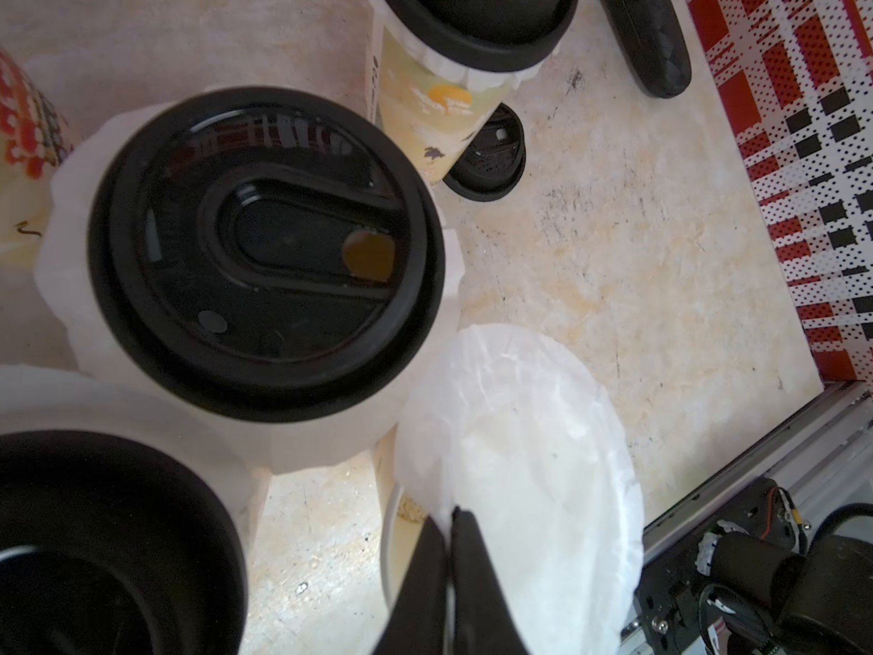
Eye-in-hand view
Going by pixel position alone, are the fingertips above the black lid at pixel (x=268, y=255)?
No
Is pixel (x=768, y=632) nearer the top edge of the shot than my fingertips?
No
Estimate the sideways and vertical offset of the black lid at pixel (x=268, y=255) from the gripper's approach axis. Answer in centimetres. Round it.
4 centimetres to the left, 6 centimetres up
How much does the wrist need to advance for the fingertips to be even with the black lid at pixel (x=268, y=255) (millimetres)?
About 26 millimetres
